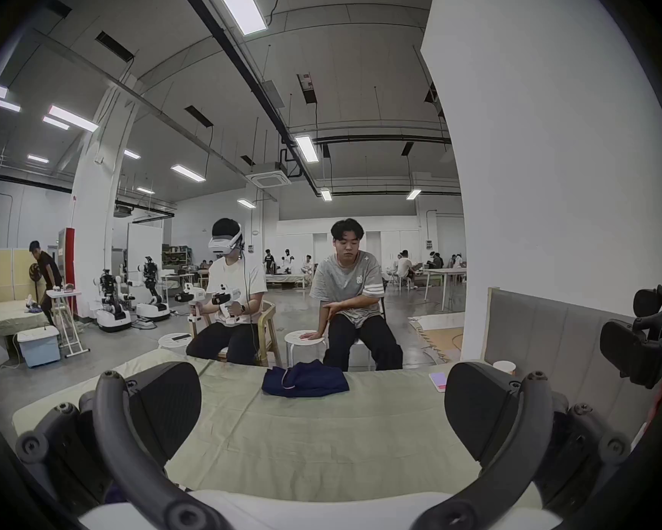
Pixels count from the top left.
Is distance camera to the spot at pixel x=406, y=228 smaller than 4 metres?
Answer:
no
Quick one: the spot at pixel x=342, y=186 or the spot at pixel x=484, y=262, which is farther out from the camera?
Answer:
It would be the spot at pixel x=342, y=186.
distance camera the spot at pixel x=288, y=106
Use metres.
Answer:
The spot at pixel x=288, y=106 sits about 4.88 metres away.
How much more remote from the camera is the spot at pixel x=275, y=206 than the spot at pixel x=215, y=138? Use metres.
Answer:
3.21 metres, approximately.
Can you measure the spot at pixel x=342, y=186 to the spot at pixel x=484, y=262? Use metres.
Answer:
I'd say 8.78 metres.
